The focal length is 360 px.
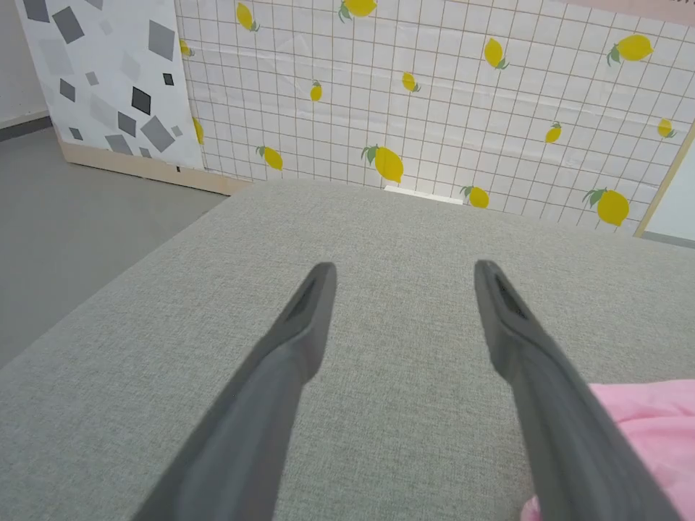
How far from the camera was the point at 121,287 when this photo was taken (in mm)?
311

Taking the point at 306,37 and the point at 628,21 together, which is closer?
the point at 628,21

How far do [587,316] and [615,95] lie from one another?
0.70 metres

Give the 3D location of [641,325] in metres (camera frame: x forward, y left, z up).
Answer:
(0.252, -0.233, -0.052)

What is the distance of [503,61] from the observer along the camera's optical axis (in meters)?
0.71

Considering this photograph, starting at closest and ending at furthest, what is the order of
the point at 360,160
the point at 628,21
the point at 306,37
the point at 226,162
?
the point at 628,21, the point at 306,37, the point at 360,160, the point at 226,162

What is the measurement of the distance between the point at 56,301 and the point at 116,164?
601mm

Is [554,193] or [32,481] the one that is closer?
[32,481]

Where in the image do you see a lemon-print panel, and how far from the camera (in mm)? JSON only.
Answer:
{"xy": [436, 95], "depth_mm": 796}

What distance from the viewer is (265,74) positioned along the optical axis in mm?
894

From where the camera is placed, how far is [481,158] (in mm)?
844

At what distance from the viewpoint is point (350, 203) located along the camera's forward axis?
41.9 centimetres

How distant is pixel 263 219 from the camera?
1.268 feet

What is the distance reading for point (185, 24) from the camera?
878 millimetres

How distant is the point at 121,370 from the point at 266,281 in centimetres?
11.1

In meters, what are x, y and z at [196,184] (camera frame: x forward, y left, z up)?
(1.162, 0.472, 0.244)

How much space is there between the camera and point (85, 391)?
22.8 centimetres

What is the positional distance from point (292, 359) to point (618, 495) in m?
0.06
